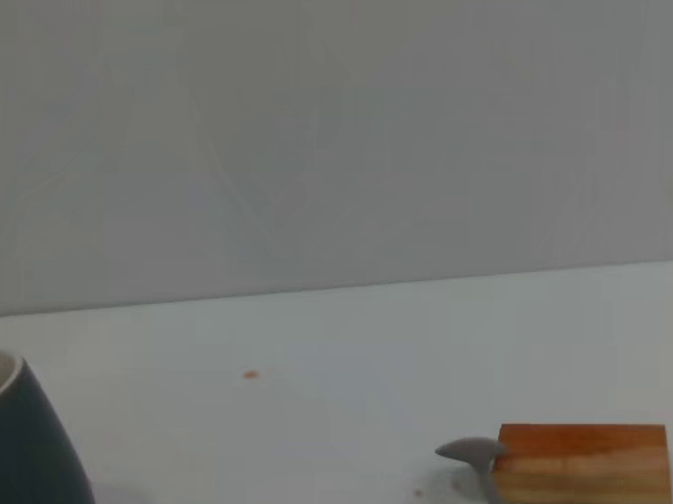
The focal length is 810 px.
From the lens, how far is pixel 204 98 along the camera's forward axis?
0.502m

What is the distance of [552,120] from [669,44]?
0.073 metres

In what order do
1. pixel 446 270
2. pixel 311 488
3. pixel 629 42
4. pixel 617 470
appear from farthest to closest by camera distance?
pixel 446 270 > pixel 629 42 > pixel 311 488 > pixel 617 470

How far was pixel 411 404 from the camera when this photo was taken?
0.382m

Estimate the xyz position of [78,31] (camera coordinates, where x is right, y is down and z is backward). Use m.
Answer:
(-0.158, -0.135, -0.503)

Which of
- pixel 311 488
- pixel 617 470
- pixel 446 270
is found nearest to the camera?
pixel 617 470

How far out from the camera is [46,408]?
270 millimetres

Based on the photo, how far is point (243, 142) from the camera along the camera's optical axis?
0.509 meters

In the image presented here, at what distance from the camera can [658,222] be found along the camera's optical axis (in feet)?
1.560

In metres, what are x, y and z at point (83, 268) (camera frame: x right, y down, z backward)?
(-0.178, 0.012, -0.580)

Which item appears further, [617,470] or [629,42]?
[629,42]

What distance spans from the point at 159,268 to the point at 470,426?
0.930 ft

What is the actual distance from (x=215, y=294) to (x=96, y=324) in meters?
0.082

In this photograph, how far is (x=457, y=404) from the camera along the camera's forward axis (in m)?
0.375

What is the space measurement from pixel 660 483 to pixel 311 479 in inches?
5.42

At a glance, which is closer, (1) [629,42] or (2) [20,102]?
(1) [629,42]

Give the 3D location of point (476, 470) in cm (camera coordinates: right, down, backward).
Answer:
(5.5, 8.6, -31.8)

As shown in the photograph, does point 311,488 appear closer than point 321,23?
Yes

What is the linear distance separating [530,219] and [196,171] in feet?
0.703

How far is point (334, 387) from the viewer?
41.2 cm

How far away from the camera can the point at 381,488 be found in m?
0.326

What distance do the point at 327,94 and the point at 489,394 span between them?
20.8cm

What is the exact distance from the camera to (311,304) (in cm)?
52.2
